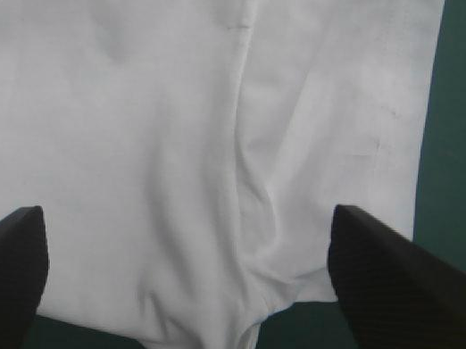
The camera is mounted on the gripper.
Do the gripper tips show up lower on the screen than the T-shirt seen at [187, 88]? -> yes
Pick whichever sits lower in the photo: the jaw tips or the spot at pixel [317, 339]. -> the spot at pixel [317, 339]
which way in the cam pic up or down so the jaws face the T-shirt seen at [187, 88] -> up
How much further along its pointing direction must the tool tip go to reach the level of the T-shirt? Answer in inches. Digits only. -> 4.1
